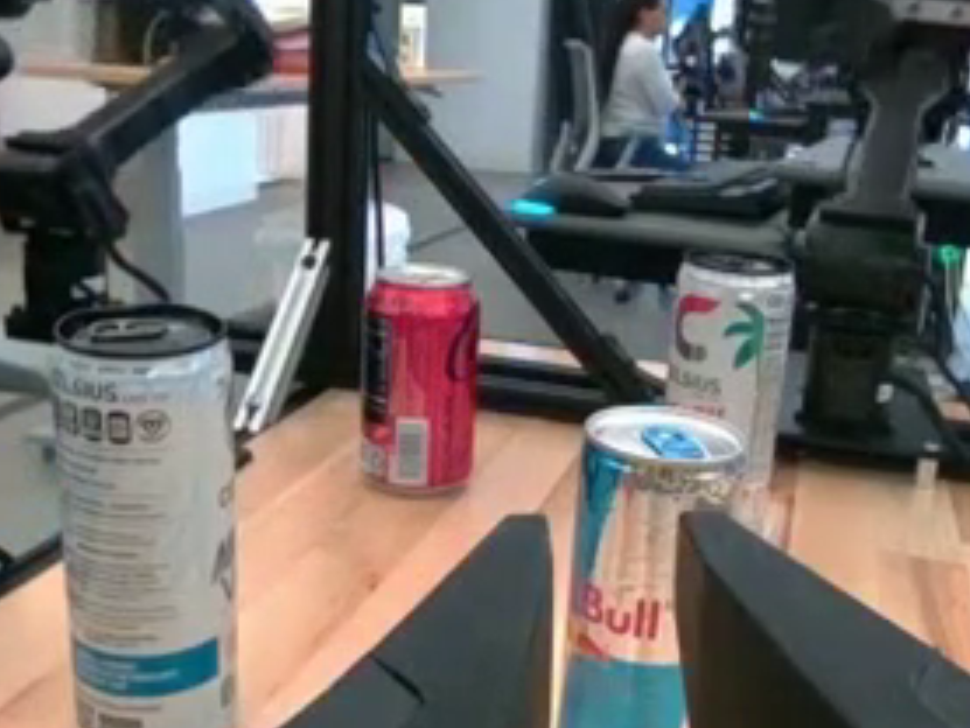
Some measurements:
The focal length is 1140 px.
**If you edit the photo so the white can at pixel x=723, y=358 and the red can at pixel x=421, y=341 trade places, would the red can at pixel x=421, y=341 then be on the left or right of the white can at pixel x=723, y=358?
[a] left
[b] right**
b

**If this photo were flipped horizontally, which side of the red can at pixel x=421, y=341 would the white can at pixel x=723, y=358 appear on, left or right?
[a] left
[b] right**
a

